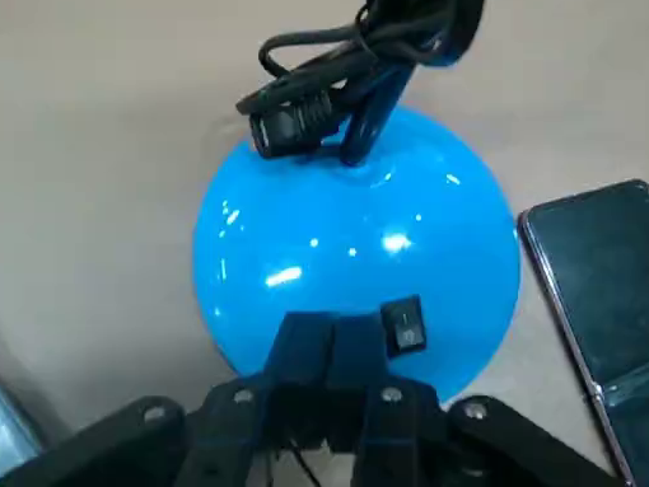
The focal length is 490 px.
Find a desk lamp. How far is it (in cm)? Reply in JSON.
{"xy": [362, 244], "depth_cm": 21.3}
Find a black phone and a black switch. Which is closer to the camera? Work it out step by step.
Black phone: pixel (626, 323), depth: about 21.8 cm
Black switch: pixel (405, 326), depth: about 17.3 cm
Compare the depths: 17.3 < 21.8
Answer: black switch
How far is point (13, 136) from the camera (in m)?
0.206
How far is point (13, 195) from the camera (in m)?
0.198
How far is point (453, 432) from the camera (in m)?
0.094
